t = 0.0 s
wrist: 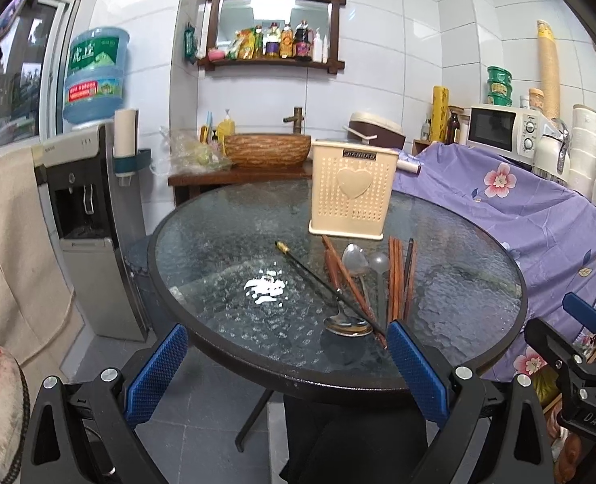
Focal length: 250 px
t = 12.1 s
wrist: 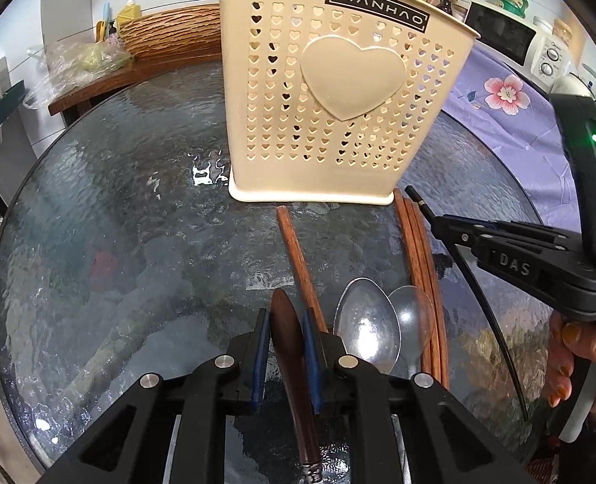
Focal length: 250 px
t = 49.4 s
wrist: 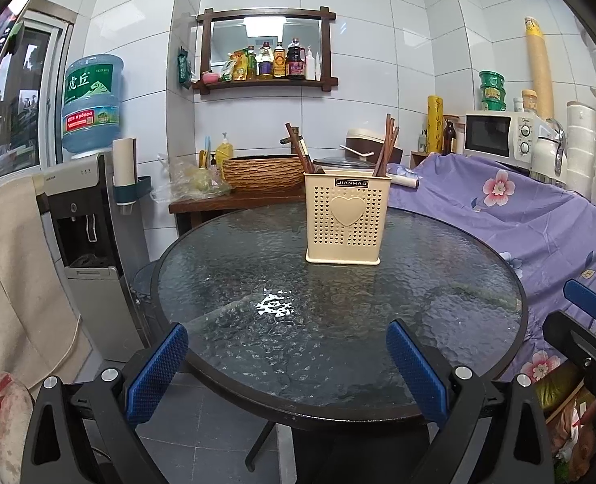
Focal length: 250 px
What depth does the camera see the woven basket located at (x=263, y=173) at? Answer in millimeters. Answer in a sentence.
The woven basket located at (x=263, y=173) sits about 927 millimetres away.
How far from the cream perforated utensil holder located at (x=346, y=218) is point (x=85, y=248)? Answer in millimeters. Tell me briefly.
roughly 959 millimetres
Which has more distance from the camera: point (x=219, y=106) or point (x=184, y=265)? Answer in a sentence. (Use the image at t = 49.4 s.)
It would be point (x=219, y=106).
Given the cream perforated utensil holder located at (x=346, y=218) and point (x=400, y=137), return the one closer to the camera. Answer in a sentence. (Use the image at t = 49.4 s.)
The cream perforated utensil holder located at (x=346, y=218) sits closer.
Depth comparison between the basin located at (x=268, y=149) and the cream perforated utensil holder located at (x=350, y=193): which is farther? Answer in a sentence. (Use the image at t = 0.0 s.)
It's the basin.
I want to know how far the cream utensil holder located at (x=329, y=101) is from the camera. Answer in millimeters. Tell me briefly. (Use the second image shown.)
Looks like 118 millimetres.
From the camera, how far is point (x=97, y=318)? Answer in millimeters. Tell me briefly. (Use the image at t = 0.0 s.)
Somewhere near 836 millimetres.
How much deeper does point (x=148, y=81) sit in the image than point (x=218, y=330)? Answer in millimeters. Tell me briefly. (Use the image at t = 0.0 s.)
Approximately 491 millimetres.
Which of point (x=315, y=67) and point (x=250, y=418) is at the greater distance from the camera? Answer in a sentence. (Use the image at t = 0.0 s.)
It would be point (x=315, y=67).
